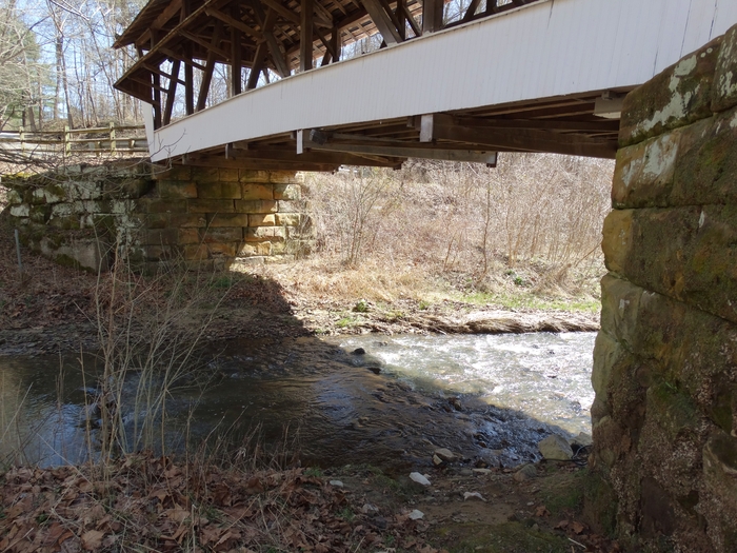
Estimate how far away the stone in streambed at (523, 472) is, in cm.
402.7
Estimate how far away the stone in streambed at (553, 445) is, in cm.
471.5
